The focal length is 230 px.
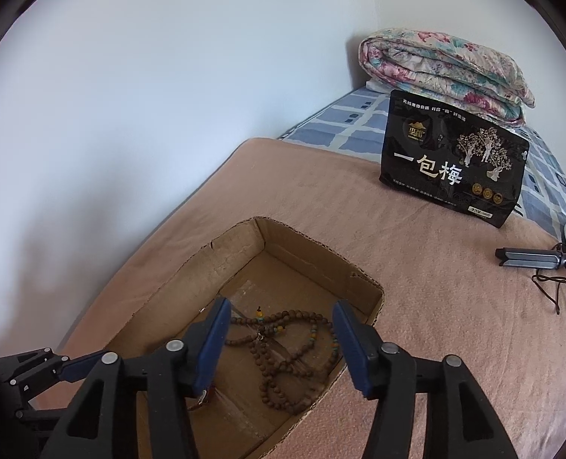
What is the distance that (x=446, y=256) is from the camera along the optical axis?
0.24m

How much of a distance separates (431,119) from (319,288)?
0.28 metres

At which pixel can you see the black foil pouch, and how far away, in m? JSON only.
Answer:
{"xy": [454, 170], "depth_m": 0.259}

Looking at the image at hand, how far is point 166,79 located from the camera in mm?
289

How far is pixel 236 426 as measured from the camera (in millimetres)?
152

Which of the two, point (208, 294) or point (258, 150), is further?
point (258, 150)

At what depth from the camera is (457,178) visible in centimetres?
25.9

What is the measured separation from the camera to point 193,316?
0.788 feet

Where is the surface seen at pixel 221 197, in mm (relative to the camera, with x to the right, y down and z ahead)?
(-106, -56, 386)

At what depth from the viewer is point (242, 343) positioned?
21.1cm

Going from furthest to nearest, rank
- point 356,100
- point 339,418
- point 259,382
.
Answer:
1. point 356,100
2. point 259,382
3. point 339,418

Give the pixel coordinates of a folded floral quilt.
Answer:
[446,75]

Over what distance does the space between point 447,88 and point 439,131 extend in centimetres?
64.1

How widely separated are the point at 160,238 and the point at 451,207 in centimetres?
46.6

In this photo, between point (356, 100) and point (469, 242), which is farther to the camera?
point (356, 100)

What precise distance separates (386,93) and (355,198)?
0.72 m

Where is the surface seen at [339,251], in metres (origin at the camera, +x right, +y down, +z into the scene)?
(0.069, 0.027, 0.276)

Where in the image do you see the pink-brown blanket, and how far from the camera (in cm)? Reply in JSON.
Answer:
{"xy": [409, 281], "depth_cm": 23.3}

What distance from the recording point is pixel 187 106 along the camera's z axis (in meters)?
0.34

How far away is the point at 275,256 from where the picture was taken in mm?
278
